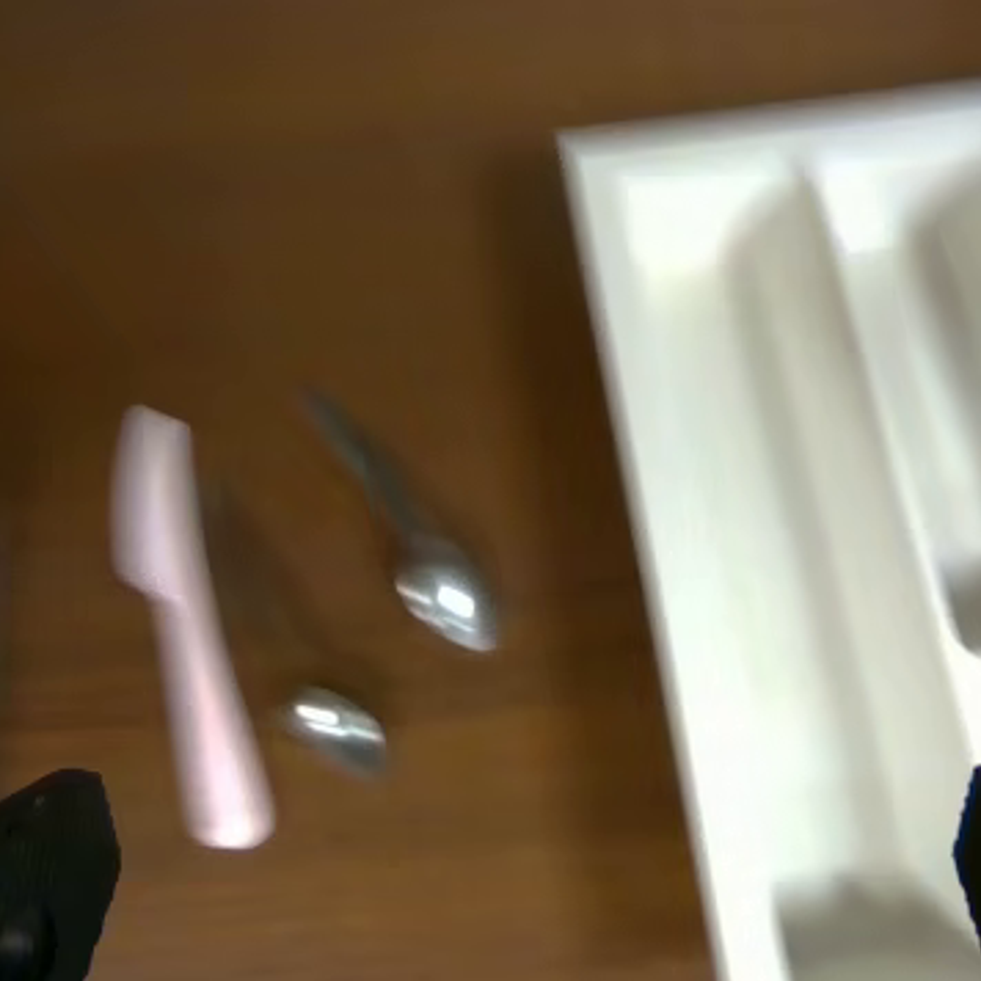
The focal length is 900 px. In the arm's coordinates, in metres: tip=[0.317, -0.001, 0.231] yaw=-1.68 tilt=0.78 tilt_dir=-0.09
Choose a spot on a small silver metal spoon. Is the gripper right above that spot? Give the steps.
Small silver metal spoon: at (439, 580)
Spot straight below the gripper: (548, 804)
Gap right in the picture ≈ -0.043 m
Gap up in the picture ≈ 0.084 m
Picture right, in the arm's axes = (cos(yaw), sin(yaw)) = (cos(-1.68), sin(-1.68)) = (-0.109, -0.994)
Picture up, in the arm's axes = (-sin(yaw), cos(yaw)) = (0.994, -0.109)
Move = gap right × picture right + gap up × picture up = -0.043 × (-0.109, -0.994) + 0.084 × (0.994, -0.109) = (0.088, 0.034) m
Goal = tip + move = (0.317, -0.001) + (0.088, 0.034) = (0.405, 0.033) m
Distance to move = √(0.088² + 0.034²) = 0.094 m
Lined up (within 0.02 m)? 0.094 ≥ 0.02, so no
